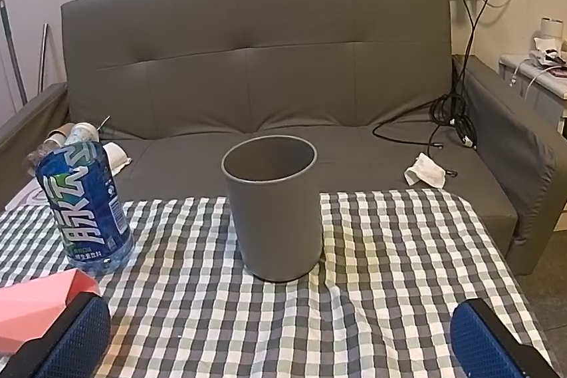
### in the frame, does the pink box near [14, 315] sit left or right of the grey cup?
left

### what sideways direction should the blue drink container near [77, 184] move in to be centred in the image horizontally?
right

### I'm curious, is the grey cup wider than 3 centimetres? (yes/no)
yes

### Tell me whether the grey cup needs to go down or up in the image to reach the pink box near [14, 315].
down

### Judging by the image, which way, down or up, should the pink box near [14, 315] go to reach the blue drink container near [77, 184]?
up

